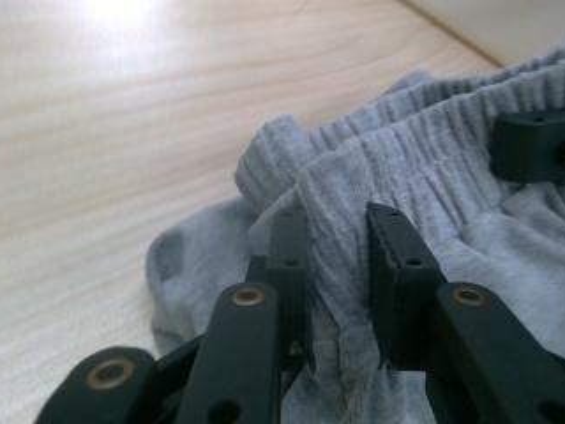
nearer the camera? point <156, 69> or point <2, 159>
point <2, 159>

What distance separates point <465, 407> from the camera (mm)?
around 61 millimetres

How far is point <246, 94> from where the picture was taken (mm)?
around 194 millimetres

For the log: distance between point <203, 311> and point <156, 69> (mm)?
around 126 millimetres

